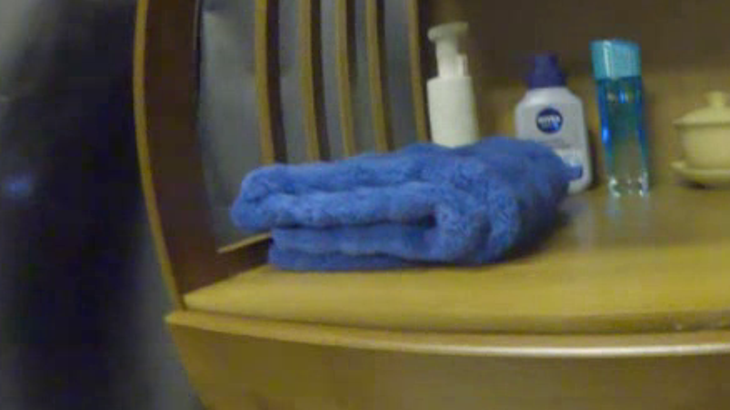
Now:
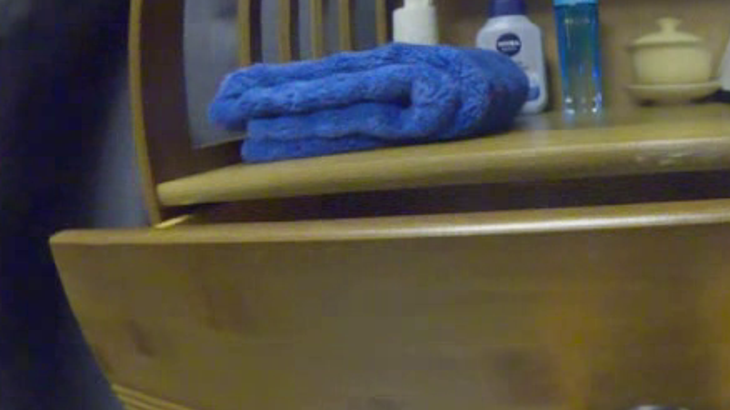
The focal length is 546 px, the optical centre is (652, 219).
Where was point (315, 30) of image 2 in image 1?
[344, 103]
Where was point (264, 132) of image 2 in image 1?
[288, 242]
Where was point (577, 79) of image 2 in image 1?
[622, 156]
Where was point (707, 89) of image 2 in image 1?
out of view
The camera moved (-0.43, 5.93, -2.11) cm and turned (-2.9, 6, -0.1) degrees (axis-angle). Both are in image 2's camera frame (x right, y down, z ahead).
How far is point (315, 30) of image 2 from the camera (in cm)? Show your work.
Same point in image 1: (344, 103)
Lens distortion: too large to triangulate
Depth ≈ 36.4 cm
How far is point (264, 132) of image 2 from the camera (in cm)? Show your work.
Same point in image 1: (288, 242)
Lens distortion: too large to triangulate
Depth ≈ 25.2 cm
